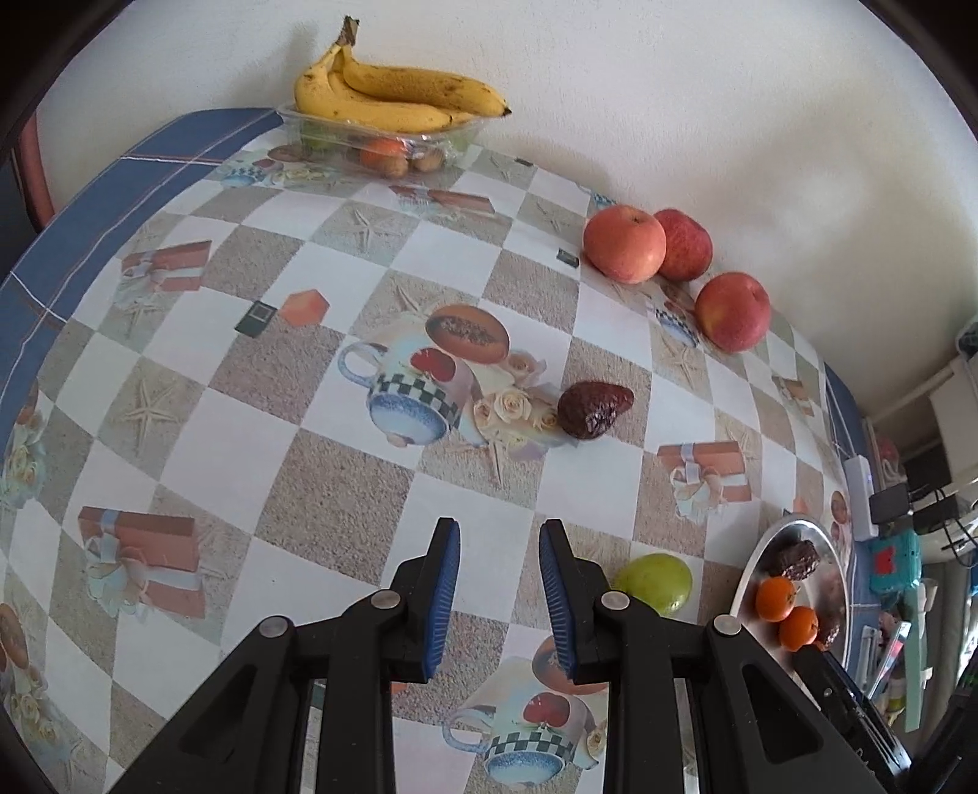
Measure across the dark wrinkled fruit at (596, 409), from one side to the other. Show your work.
Actual size ≈ 3.2 cm
Edge pixels: (573, 385), (612, 425)
Size in pixels = √((612 - 573)² + (425 - 385)²) = 56 px
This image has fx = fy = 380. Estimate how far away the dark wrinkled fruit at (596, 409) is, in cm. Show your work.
Distance from the camera = focal length · actual size / size in pixels = 380 · 3.2 / 56 = 21.7 cm
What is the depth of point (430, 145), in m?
0.24
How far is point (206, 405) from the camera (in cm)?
16.3
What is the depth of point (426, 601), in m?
0.07
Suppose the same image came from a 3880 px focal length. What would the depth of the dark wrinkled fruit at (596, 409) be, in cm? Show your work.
Distance from the camera = focal length · actual size / size in pixels = 3880 · 3.2 / 56 = 221.7 cm
